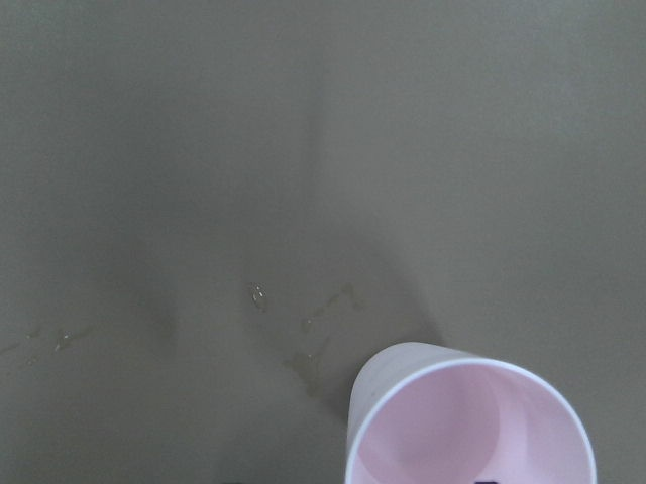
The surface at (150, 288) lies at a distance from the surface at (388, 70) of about 15.3 cm.
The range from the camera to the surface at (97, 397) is 21.6 cm.
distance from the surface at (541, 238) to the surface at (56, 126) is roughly 23.6 cm
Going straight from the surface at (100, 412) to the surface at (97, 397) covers 0.7 cm.
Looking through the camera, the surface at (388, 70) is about 22.6 cm away.
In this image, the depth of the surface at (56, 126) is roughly 21.8 cm.
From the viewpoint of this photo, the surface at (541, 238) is 22.8 cm away.
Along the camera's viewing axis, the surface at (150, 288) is 21.9 cm out.
